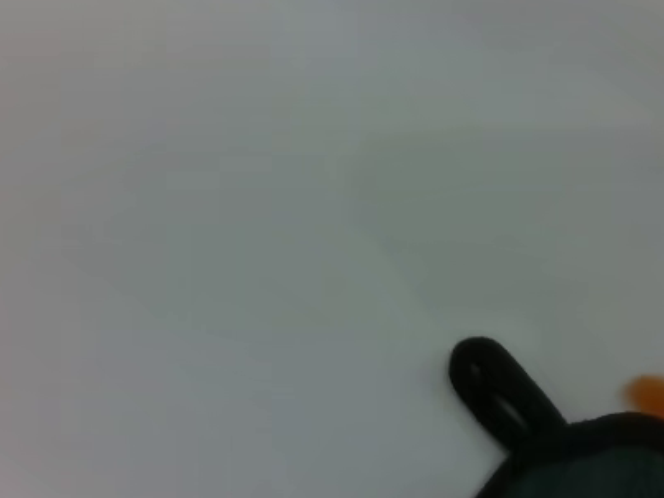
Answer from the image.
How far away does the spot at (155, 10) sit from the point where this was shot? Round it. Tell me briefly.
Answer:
34 cm or so.
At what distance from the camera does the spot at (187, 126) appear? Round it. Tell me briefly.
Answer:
Around 31 cm.
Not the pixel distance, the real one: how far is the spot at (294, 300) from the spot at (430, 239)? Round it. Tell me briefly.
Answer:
roughly 4 cm
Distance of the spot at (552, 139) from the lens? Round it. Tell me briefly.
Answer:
Close to 30 cm.
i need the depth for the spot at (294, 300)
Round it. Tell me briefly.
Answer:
Somewhere near 27 cm.
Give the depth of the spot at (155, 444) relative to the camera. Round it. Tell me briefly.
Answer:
That's 25 cm.
